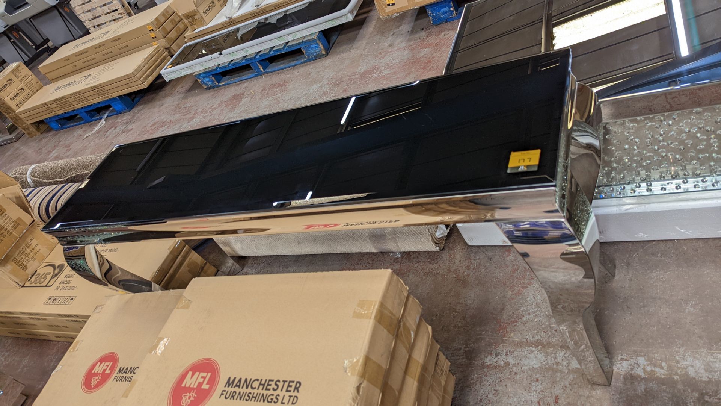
Operator: Can you tell me whether the beige carpet roll at x=339, y=240 or the flat-pack cardboard carton at x=89, y=83 is closer to the camera?
Robot: The beige carpet roll
